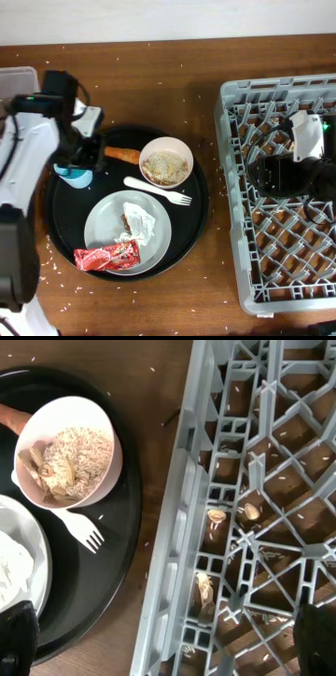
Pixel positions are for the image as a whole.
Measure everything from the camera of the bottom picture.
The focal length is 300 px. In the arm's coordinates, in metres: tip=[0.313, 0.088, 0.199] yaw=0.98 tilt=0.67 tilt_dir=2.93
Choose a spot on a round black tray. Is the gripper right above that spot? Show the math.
Round black tray: pixel (118, 573)
Where the gripper would land: (222, 583)
Error right in the picture ≈ -0.109 m
Error up in the picture ≈ 0.008 m
Picture right, in the arm's axes = (cos(yaw), sin(yaw)) = (cos(0.98), sin(0.98)) = (0.557, 0.830)
Picture up, in the arm's axes = (-sin(yaw), cos(yaw)) = (-0.830, 0.557)
Move = error right · picture right + error up · picture up = -0.109 · (0.557, 0.830) + 0.008 · (-0.830, 0.557) = (-0.067, -0.086) m
Goal = tip + move = (0.313, 0.088) + (-0.067, -0.086) = (0.246, 0.002) m
Distance to move = √((-0.067)² + (-0.086)²) = 0.109 m
Lined up (within 0.02 m)? 0.109 ≥ 0.02, so no
